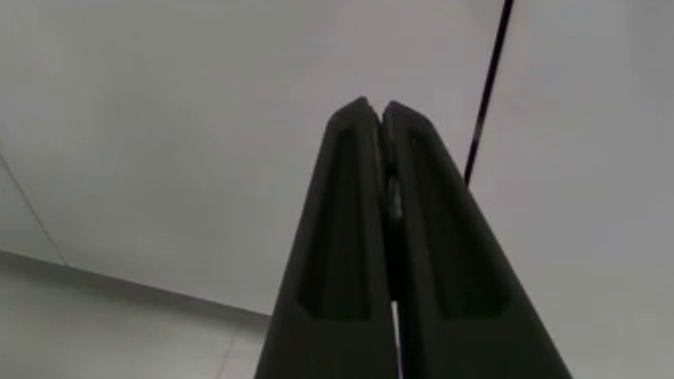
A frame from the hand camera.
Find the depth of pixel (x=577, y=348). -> 59.0 centimetres
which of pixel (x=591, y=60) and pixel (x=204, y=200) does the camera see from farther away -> pixel (x=204, y=200)
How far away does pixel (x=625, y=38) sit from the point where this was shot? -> 32.3 centimetres
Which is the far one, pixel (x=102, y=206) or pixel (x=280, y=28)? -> pixel (x=102, y=206)
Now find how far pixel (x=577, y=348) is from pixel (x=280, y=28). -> 40.7 centimetres
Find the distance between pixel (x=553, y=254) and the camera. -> 48.8 centimetres
